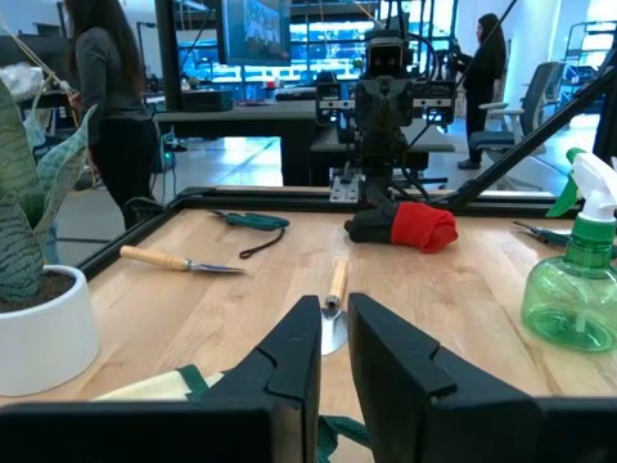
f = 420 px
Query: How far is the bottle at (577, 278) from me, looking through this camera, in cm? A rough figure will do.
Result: 38
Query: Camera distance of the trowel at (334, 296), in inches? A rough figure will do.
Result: 18
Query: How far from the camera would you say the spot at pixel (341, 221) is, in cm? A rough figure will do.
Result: 71
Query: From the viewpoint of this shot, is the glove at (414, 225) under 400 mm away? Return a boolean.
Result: False
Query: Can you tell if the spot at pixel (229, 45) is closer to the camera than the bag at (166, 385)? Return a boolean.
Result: False
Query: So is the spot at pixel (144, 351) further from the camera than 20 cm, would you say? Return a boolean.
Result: True
